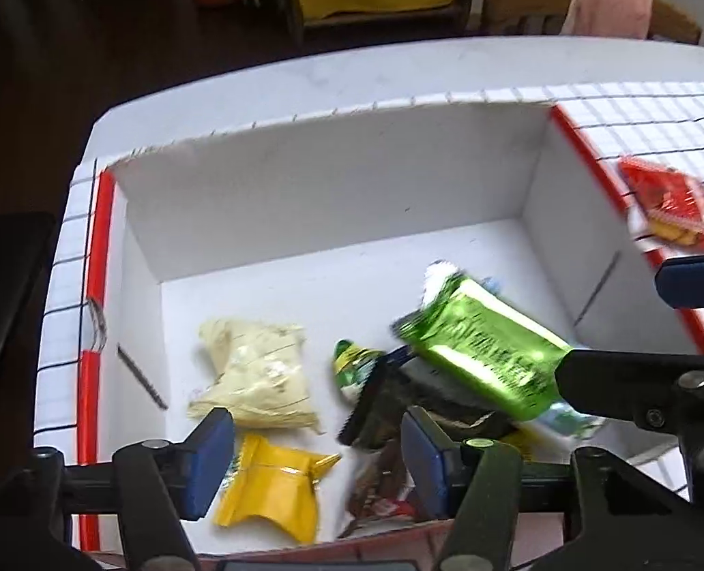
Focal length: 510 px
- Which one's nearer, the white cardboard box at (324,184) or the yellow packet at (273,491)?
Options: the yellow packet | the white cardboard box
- the yellow packet
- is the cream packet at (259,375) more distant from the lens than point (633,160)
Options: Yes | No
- No
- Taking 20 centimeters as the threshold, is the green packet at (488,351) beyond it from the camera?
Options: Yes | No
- Yes
